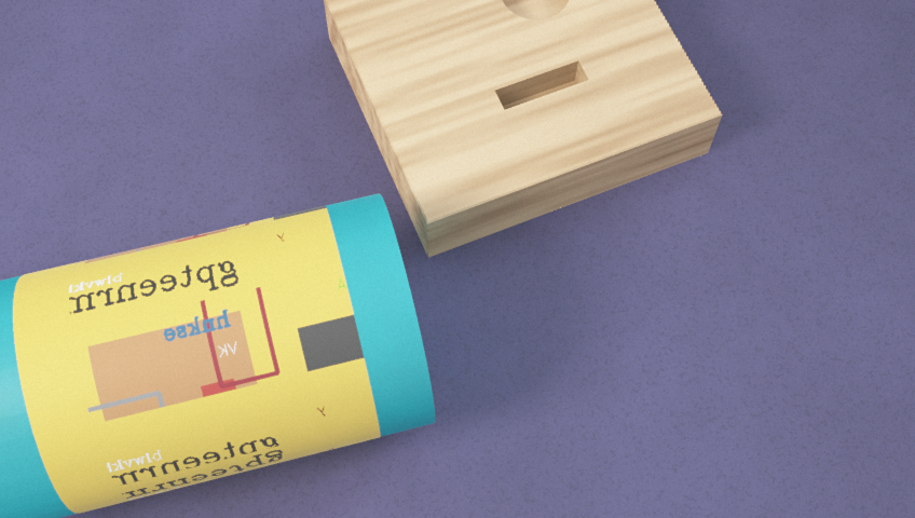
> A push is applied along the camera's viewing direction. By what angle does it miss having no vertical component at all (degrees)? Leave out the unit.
65
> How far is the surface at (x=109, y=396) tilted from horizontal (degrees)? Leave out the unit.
32
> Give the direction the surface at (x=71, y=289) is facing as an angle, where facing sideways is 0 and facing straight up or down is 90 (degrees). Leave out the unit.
63
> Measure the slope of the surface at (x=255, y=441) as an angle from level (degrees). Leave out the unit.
71
